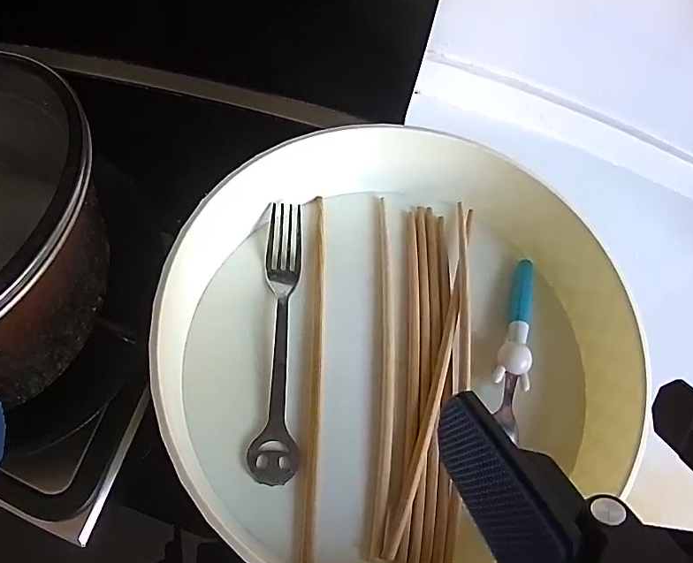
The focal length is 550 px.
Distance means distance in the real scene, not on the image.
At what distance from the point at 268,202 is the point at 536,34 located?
289 millimetres

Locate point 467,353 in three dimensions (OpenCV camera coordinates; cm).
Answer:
(7.4, 4.4, 32.3)

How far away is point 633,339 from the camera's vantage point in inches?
12.17

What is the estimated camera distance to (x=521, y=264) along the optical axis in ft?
1.212

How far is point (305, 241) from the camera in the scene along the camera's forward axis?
1.175ft

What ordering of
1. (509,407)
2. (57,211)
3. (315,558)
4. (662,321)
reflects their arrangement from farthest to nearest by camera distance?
(662,321) → (509,407) → (315,558) → (57,211)

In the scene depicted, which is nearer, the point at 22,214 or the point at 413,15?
the point at 22,214

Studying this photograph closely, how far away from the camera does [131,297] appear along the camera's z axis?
285 mm

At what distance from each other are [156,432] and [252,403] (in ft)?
0.210

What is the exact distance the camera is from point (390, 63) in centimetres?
39.4

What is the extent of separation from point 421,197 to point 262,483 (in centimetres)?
22.5

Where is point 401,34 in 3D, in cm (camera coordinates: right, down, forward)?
(4.7, -17.9, 37.0)

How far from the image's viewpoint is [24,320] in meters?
0.188

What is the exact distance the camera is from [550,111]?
18.82 inches

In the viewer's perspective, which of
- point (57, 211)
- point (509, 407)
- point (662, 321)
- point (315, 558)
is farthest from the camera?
point (662, 321)

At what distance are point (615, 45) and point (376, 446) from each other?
15.37 inches

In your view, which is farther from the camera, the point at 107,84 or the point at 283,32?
the point at 107,84

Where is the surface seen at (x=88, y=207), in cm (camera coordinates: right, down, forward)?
(-11.3, -3.2, 21.8)

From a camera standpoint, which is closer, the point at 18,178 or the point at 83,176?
the point at 83,176

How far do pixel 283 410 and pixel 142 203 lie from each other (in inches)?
6.15

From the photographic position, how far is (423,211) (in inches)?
15.07

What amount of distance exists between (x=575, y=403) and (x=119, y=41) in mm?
472

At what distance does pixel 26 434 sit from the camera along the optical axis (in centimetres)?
24.2
